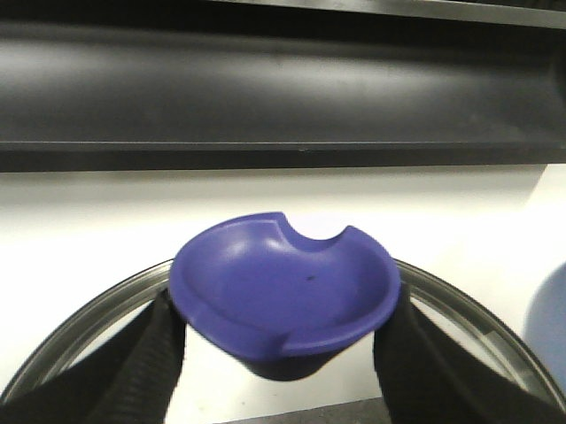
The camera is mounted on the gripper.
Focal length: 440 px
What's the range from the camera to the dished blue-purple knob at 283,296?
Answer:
121 millimeters.
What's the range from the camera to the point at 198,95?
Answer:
328 millimeters.
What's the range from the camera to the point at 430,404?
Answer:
83 millimeters.
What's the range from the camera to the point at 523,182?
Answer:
492 millimeters.
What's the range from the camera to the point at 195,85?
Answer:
327 millimeters.
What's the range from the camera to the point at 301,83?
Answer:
350 millimeters.
